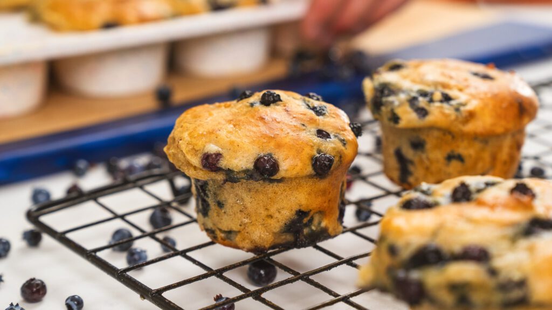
- the blueberry muffin seen at (266, 168) grasp width: 7.1 cm
- est. length of the muffin base seen at (270, 211): 5.7 cm
- the blueberry muffin seen at (266, 168) distance from lens: 37.8 cm
- distance camera to the muffin base seen at (270, 211): 39.7 cm
- sensor-to-golden brown muffin top seen at (262, 138) distance: 38.4 cm
